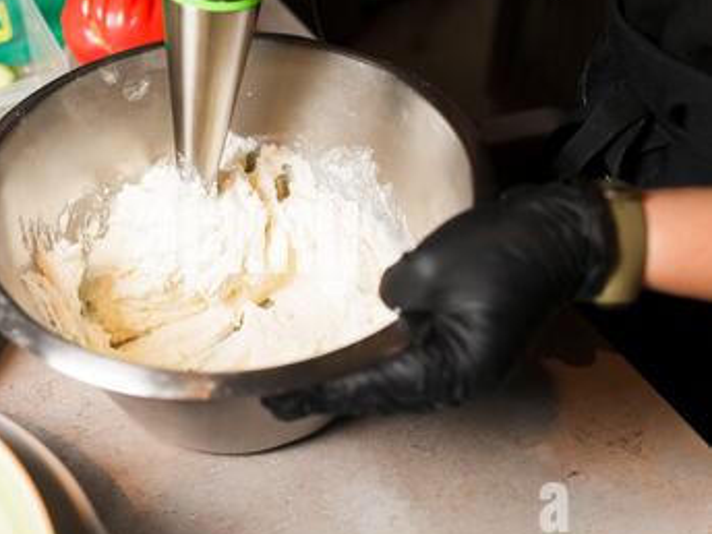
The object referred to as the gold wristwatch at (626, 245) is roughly 2.5 inches long.
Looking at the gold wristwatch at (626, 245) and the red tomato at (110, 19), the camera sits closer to the gold wristwatch.
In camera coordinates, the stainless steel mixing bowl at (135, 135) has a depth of 32.7 inches.
